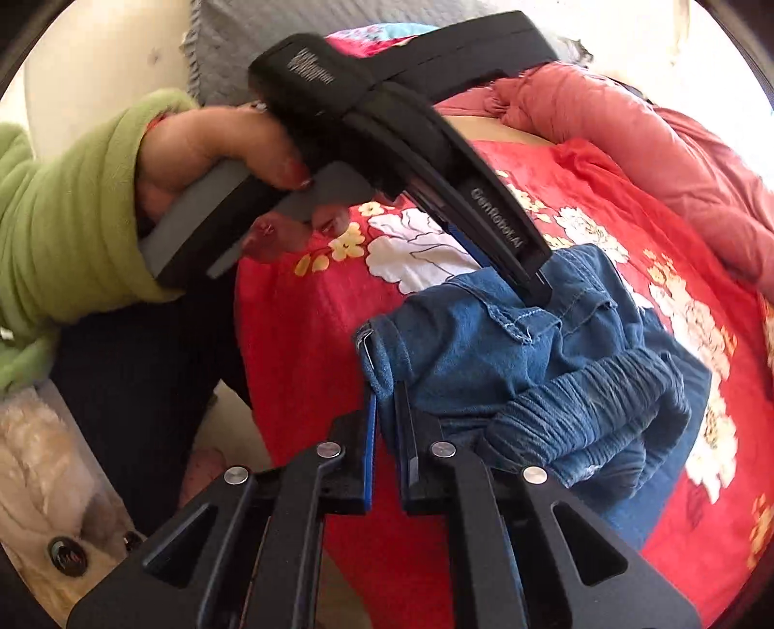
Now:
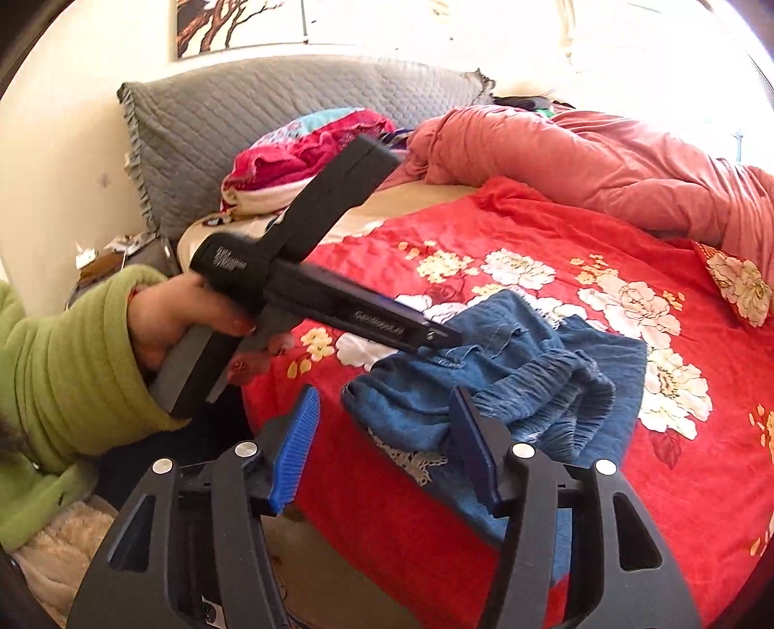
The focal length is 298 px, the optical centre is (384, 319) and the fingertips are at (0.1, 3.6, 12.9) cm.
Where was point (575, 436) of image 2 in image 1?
[642, 473]
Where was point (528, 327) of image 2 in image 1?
[616, 302]
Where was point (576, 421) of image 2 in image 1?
[645, 453]
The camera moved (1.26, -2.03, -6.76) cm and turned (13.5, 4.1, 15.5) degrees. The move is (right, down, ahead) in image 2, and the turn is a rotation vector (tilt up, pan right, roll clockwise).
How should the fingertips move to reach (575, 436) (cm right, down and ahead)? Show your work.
In image 1: (642, 473)
Lens distortion: too large to triangulate
Depth ≈ 15.4 cm
Right of the camera ≈ 12.6 cm
Down from the camera ≈ 7.7 cm
Offset = (right, down, depth) - fingertips = (12.6, 7.7, 15.4) - (0.1, 3.6, 12.9) = (12.5, 4.1, 2.5) cm
Would the fingertips close on that exact spot? no
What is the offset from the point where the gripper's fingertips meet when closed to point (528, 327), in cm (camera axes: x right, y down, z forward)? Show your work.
In image 1: (616, 302)
Lens distortion: too large to triangulate
Depth ≈ 22.8 cm
Right of the camera ≈ 12.1 cm
Down from the camera ≈ 0.7 cm
Offset = (right, down, depth) - fingertips = (12.1, 0.7, 22.8) - (0.1, 3.6, 12.9) = (12.0, -2.9, 9.9) cm
Would the fingertips close on that exact spot? no
